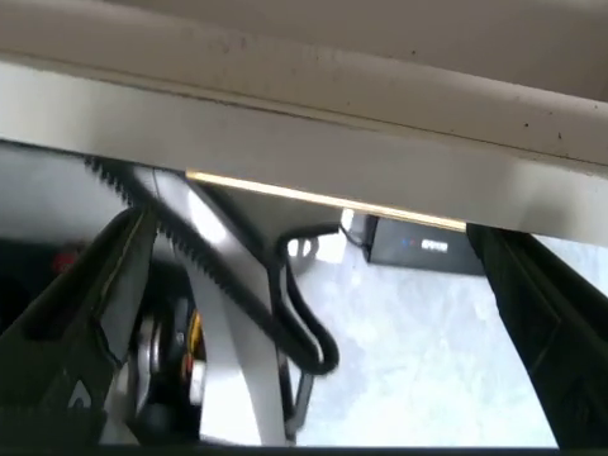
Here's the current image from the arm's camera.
The camera sees the spot at pixel (412, 275) at a depth of 73.6 centimetres.
Out of the spot at pixel (469, 351) and the spot at pixel (143, 188), the one further from the camera is the spot at pixel (469, 351).
Of the two, the spot at pixel (333, 222) and the spot at pixel (373, 411), the one nearest the camera is the spot at pixel (333, 222).
The spot at pixel (403, 318) lies at roughly 77.2 centimetres from the camera.
The spot at pixel (298, 402) is at a depth of 53.6 centimetres.
The vector from the spot at pixel (298, 402) to the spot at pixel (373, 411) has a length of 39.2 centimetres.
